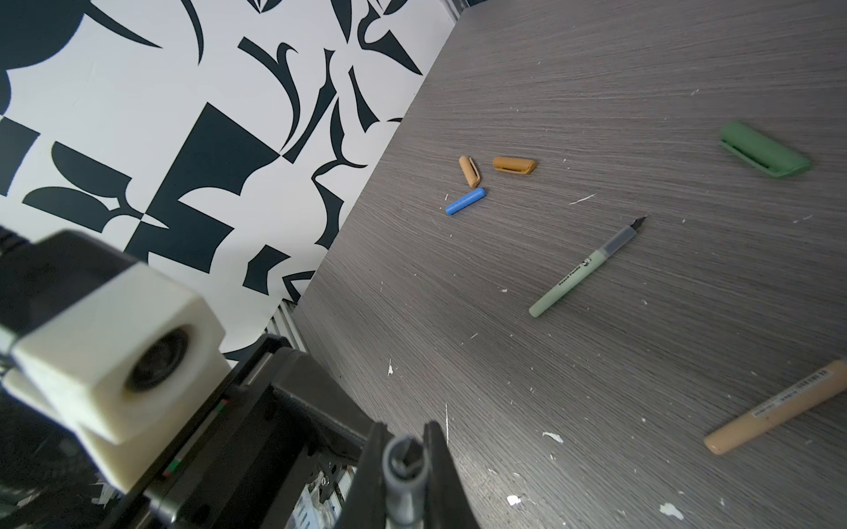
In the horizontal range covered by the green pen cap @ [751, 146] and the blue pen @ [477, 193], is the blue pen @ [477, 193] at the right or left end?
a: right b: left
b

In standard image coordinates, is the x value of the tan pen @ [748, 421] greater than half the image width?
a: yes b: no
a

Claim one: the green pen cap @ [751, 146] sits left of the blue pen @ [477, 193]. Claim two: the green pen cap @ [751, 146] sits right of the blue pen @ [477, 193]. Which claim is true, the first claim or the second claim?
a: the first claim b: the second claim
b

